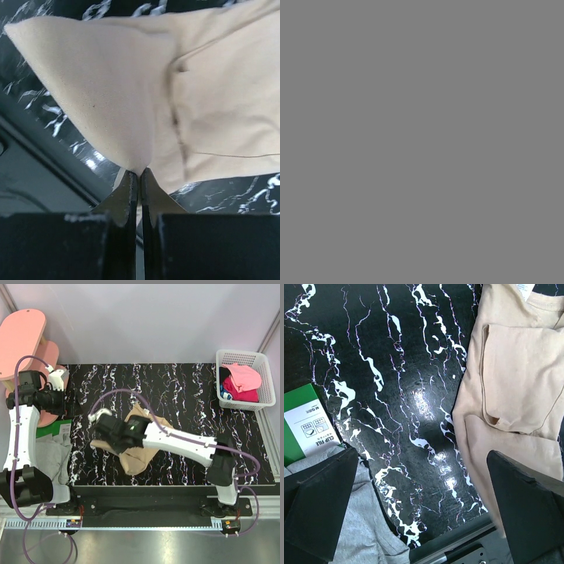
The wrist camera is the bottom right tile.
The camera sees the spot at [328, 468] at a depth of 10 cm.
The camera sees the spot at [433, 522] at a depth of 40 cm.
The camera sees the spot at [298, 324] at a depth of 31 cm.
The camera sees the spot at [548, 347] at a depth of 39 cm.
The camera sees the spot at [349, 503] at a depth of 30 cm.
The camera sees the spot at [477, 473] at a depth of 38 cm.
